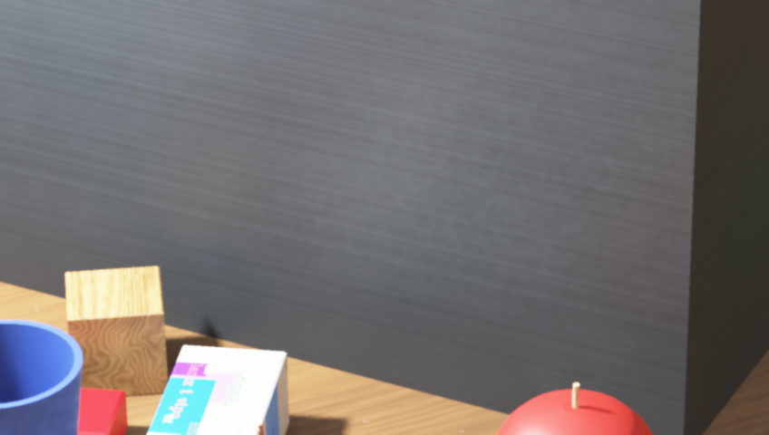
range to the cube seen at column 119, row 329	1.27 m
distance camera to the spot at column 302, row 304	1.30 m
the cube seen at column 119, row 329 to the spot at column 751, row 198 straight line	0.27 m
the spot at column 751, row 198 z-depth	1.25 m
depth of the spot at column 407, row 383	1.29 m
the spot at column 25, row 412 / the spot at column 447, row 177 distance	0.21 m
the spot at column 25, row 412 depth value	1.12 m
the spot at column 302, row 304 ↔ the spot at column 57, row 125 distance	0.14 m
